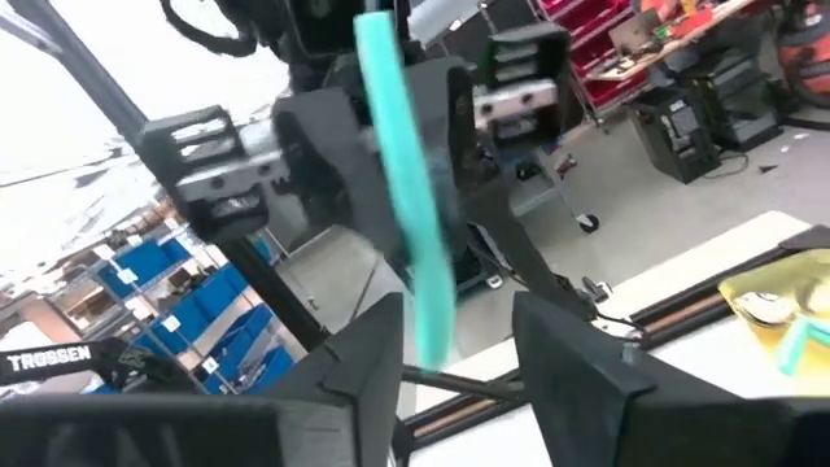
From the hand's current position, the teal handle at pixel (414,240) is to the left.
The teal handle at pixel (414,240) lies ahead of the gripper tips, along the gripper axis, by 17 millimeters.
